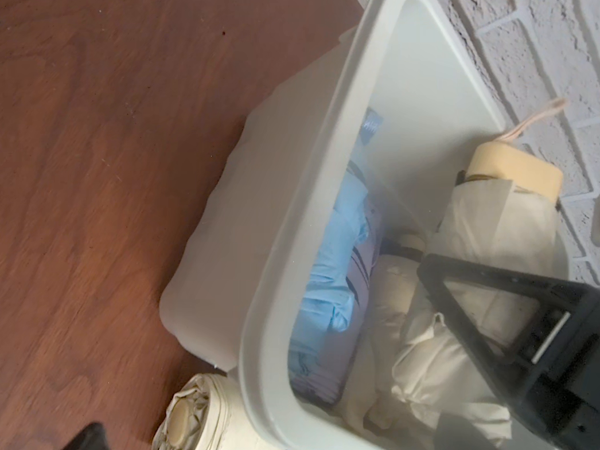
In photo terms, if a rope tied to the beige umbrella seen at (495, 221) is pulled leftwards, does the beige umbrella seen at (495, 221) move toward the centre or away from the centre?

toward the centre

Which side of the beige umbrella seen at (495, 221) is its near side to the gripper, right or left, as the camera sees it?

left

